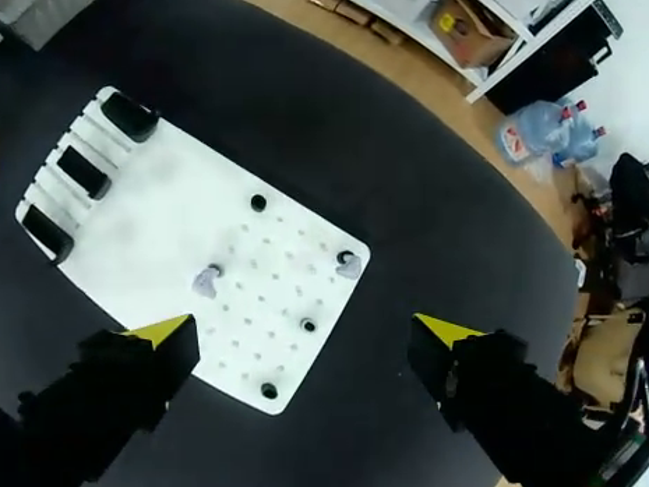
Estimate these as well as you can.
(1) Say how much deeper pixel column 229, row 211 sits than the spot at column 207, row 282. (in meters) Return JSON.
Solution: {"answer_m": 0.041}
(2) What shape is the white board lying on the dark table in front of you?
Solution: Rectangular with rounded corners
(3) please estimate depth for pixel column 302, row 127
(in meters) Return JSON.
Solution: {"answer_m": 0.249}
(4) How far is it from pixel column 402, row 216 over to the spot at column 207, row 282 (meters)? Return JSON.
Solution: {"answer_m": 0.175}
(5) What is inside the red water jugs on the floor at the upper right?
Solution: The jugs there are blue, not red, though they have red caps, and I can't tell what is inside them.
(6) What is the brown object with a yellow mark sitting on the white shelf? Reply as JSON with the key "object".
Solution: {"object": "cardboard box"}
